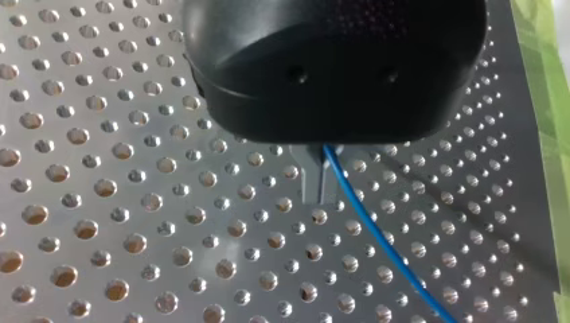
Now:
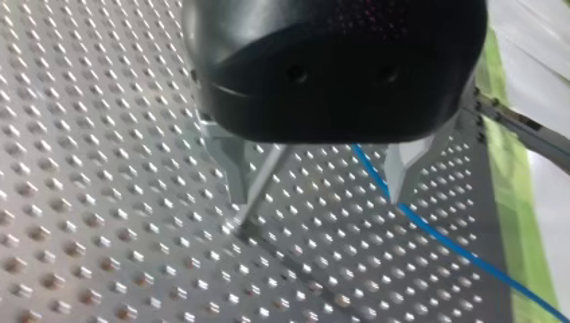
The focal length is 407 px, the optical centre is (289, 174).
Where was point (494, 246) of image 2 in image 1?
[519, 86]
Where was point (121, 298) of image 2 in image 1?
[121, 139]
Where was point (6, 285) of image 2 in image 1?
out of view
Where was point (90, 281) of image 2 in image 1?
[82, 123]
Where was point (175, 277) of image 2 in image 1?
[179, 119]
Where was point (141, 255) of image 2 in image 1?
[137, 95]
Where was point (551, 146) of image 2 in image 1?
out of view
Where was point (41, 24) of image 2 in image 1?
out of view
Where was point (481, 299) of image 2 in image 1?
[510, 137]
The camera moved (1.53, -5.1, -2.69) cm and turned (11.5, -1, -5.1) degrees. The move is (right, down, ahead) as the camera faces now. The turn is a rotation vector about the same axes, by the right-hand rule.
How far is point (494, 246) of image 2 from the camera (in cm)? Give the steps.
Same point in image 1: (519, 86)
Lens distortion: small
Corrected for the turn = (519, 86) rotated by (-11.5, 1, 5.1) degrees = (528, 189)
Shift in y = 189 - 246 = -57 px
Pixels from centre = 189 - 174 = 15 px
Depth = (focal length * move down - pixels from centre * move ahead) / shift = (407 * (-5.1) - 15 * (-2.69)) / (-57) = (-2075.7 - (-40.35)) / (-57) = -2035.35 / (-57) = 35.7 cm
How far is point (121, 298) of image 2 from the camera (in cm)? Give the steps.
Same point in image 1: (121, 139)
Lens distortion: small
Corrected for the turn = (121, 139) rotated by (-11.5, 1, 5.1) degrees = (129, 206)
Shift in y = 206 - 298 = -92 px
Pixels from centre = 206 - 174 = 32 px
Depth = (focal length * move down - pixels from centre * move ahead) / shift = (407 * (-5.1) - 32 * (-2.69)) / (-92) = (-2075.7 - (-86.08)) / (-92) = -1989.62 / (-92) = 21.6 cm
